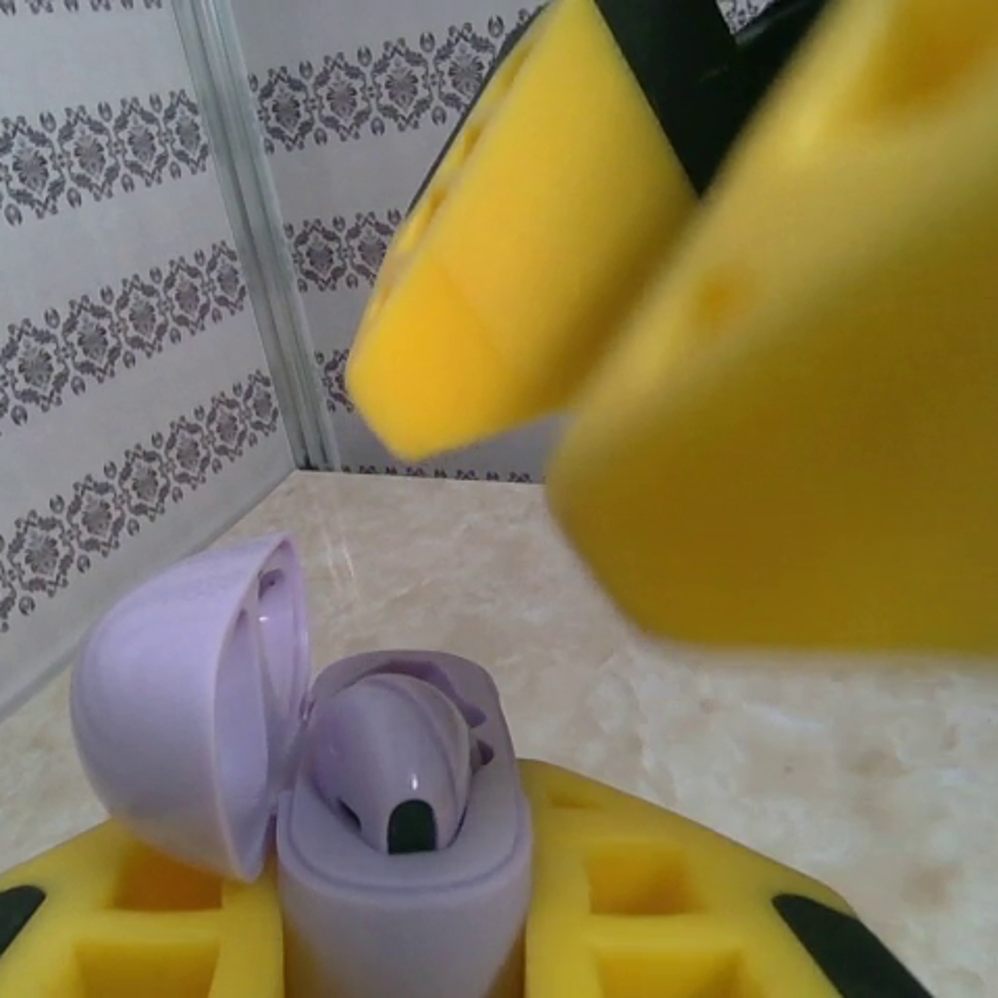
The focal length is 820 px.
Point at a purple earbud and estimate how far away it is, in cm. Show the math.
Position in the image: (387, 739)
Opposite edges: (390, 674), (390, 853)
Span in the image = 853 - 674 = 179 px
Real span ~ 1.4 cm
Depth = focal length * real span / span in the image = 820 * 1.4 / 179 = 6.4 cm
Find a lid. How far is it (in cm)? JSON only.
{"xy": [190, 680], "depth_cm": 5.8}
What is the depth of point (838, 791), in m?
0.40
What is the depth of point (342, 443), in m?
0.91
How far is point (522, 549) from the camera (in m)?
0.64
